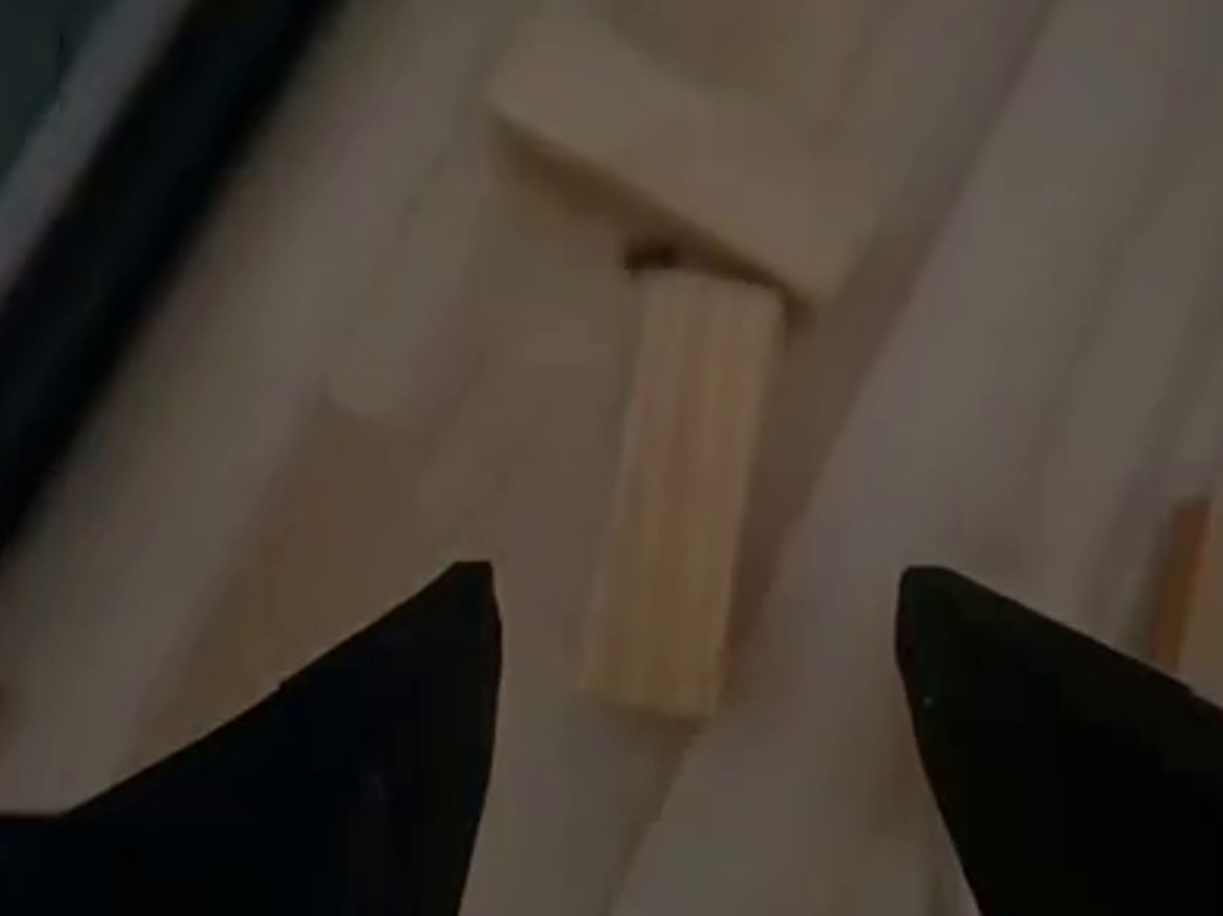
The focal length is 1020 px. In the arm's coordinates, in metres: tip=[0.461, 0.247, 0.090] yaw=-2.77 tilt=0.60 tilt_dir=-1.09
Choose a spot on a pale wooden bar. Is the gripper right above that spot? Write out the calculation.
Pale wooden bar: pixel (678, 484)
Where the gripper would land: (709, 649)
Offset right in the image ≈ -0.005 m
Offset up in the image ≈ 0.030 m
Image right, in the arm's axes = (cos(yaw), sin(yaw)) = (cos(-2.77), sin(-2.77)) = (-0.932, -0.363)
Image up, in the arm's axes = (-sin(yaw), cos(yaw)) = (0.363, -0.932)
Move = offset right · image right + offset up · image up = -0.005 · (-0.932, -0.363) + 0.030 · (0.363, -0.932) = (0.016, -0.026) m
Target = tip + move = (0.461, 0.247) + (0.016, -0.026) = (0.477, 0.221) m
Distance to move = √(0.016² + (-0.026)²) = 0.031 m
Lined up (within 0.02 m)? 0.031 ≥ 0.02, so no
